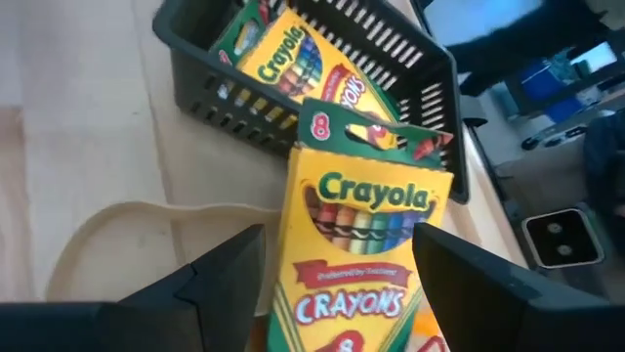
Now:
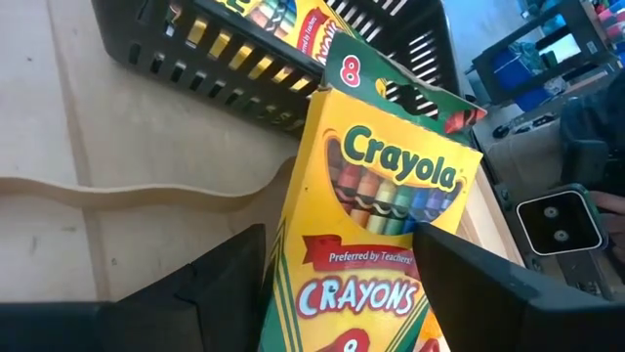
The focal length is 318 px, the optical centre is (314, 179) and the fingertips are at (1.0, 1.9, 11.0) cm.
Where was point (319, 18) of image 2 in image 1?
[342, 72]
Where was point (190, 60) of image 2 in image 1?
[237, 113]
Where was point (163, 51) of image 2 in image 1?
[217, 106]
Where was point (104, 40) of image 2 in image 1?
[174, 95]
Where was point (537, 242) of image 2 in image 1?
[542, 256]
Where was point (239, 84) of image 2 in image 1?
[271, 131]
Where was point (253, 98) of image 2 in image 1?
[282, 140]
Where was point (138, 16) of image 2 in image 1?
[204, 86]
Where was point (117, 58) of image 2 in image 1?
[182, 107]
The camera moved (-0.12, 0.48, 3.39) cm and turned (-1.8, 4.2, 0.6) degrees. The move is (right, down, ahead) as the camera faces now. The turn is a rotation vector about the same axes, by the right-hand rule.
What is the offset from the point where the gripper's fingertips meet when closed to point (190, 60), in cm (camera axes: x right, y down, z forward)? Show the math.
In image 1: (237, 113)
Lens distortion: small
Corrected for the turn = (237, 113) rotated by (1.8, -4.2, -0.6) degrees = (210, 102)
Parallax in y = 102 - 60 = 42 px
Pixels from centre = 102 - 179 = -77 px
Depth = (focal length × move down - pixels from centre × move ahead) / parallax = (318 × 0.48 - (-77) × 3.39) / 42 = (152.64 - (-261.03)) / 42 = 413.67 / 42 = 9.8 cm
Right of the camera = (x - centre x) × depth / focal length = (190 - 314) × 9.8 / 318 = -3.8 cm
Down from the camera = (y - centre y) × depth / focal length = (60 - 179) × 9.8 / 318 = -3.7 cm
From the fingertips = (right, down, depth) - fingertips = (-3.8, -3.7, 9.8) - (1.0, 1.9, 11.0) = (-4.8, -5.6, -1.2) cm
Would closing now pinch that exact spot? no
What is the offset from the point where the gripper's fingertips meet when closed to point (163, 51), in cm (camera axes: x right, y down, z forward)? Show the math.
In image 1: (217, 106)
Lens distortion: small
Corrected for the turn = (217, 106) rotated by (1.8, -4.2, -0.6) degrees = (189, 95)
Parallax in y = 95 - 51 = 44 px
Pixels from centre = 95 - 179 = -84 px
Depth = (focal length × move down - pixels from centre × move ahead) / parallax = (318 × 0.48 - (-84) × 3.39) / 44 = (152.64 - (-284.76)) / 44 = 437.4 / 44 = 9.9 cm
Right of the camera = (x - centre x) × depth / focal length = (163 - 314) × 9.9 / 318 = -4.7 cm
Down from the camera = (y - centre y) × depth / focal length = (51 - 179) × 9.9 / 318 = -4.0 cm
From the fingertips = (right, down, depth) - fingertips = (-4.7, -4.0, 9.9) - (1.0, 1.9, 11.0) = (-5.7, -5.9, -1.1) cm
Would closing now pinch that exact spot? no
